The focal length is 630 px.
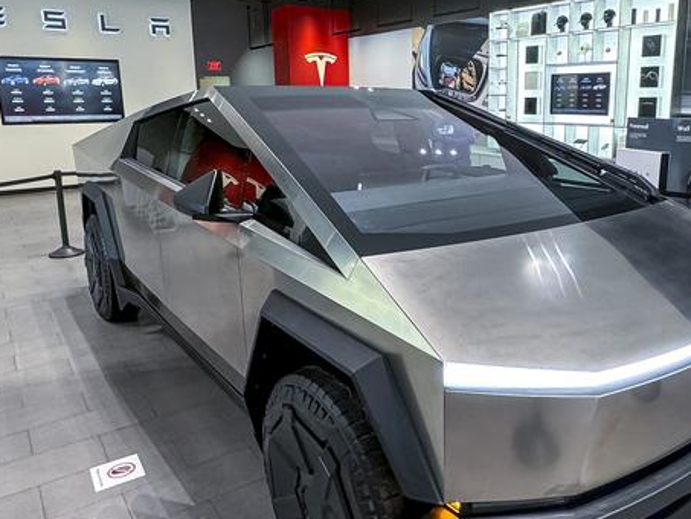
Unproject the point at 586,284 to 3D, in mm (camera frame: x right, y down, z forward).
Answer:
(488, 52, 1265)

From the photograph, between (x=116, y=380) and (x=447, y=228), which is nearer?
(x=447, y=228)

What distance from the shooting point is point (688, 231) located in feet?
5.35

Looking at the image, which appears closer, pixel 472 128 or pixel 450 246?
pixel 450 246

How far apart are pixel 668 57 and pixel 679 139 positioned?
1910mm

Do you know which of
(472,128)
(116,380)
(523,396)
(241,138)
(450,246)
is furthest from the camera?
(116,380)

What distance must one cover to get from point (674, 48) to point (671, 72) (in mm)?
225

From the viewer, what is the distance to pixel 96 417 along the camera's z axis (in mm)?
2530

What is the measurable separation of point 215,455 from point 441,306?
1.36 meters

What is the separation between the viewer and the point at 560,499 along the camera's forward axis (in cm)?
108

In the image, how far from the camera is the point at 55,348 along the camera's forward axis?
3293 mm

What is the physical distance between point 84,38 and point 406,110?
30.6 feet

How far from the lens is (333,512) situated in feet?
4.19

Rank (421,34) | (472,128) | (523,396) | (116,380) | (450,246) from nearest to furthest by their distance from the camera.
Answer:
(523,396), (450,246), (472,128), (116,380), (421,34)

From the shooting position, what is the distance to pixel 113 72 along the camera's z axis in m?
10.3

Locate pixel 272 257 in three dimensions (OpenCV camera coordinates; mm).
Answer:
(-180, -4, 1552)

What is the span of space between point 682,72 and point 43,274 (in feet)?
19.8

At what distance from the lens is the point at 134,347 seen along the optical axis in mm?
3245

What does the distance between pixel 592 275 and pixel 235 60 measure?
11.5 metres

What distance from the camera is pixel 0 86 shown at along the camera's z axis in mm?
9405

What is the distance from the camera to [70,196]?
9.48 m

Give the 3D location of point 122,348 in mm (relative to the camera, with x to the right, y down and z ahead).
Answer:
(-1151, 464, 3231)

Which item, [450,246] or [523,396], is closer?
[523,396]
